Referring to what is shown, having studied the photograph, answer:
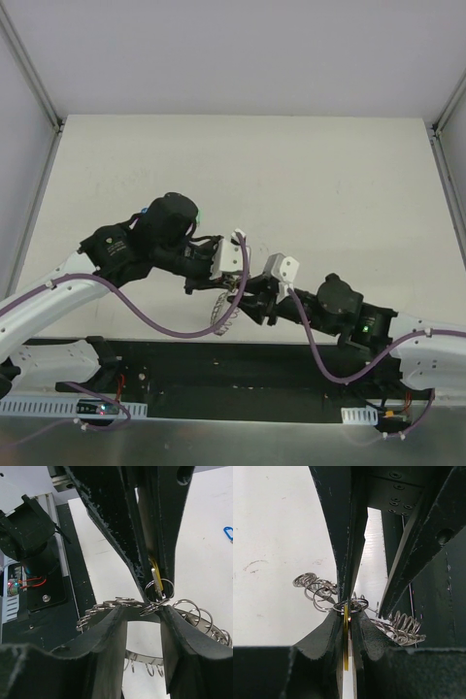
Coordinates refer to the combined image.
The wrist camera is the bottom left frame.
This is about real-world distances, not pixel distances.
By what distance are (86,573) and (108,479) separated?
37.0 cm

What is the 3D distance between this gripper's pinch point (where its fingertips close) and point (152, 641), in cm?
20.3

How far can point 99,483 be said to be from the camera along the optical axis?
3.33 inches

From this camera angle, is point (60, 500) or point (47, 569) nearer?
point (47, 569)

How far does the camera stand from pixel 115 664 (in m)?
0.088

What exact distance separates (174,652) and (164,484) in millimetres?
71

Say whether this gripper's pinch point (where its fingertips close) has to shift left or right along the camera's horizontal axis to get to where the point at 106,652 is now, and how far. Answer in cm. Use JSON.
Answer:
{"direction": "left", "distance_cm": 2.3}

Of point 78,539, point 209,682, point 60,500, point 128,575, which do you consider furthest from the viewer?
point 60,500

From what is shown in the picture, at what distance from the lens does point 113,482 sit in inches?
3.35

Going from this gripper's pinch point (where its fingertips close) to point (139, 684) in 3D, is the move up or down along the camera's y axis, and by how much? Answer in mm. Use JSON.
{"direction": "down", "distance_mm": 127}

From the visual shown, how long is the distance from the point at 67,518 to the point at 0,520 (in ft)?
0.881

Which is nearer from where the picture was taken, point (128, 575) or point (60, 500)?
point (128, 575)

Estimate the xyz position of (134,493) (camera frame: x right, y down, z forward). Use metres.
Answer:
(0.008, -0.040, 0.093)

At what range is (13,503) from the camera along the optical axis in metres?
0.348

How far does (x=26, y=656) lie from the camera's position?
0.034 meters

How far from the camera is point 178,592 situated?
1.251ft

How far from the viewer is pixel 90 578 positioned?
43.1cm

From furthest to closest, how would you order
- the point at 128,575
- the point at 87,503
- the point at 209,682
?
the point at 128,575, the point at 87,503, the point at 209,682

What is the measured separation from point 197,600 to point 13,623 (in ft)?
1.068

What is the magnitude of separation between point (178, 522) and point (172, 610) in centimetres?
5.2

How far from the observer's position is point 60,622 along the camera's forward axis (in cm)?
37.7

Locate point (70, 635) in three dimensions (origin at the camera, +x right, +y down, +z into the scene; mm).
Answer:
(-74, 88, 359)

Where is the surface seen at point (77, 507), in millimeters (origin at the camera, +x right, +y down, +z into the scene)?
(-104, -209, 599)

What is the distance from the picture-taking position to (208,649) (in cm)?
6.9

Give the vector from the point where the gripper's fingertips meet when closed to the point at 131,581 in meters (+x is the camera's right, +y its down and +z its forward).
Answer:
(0.012, -0.021, 0.264)

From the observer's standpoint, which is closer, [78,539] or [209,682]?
[209,682]

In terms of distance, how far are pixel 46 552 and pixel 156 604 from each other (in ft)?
1.101
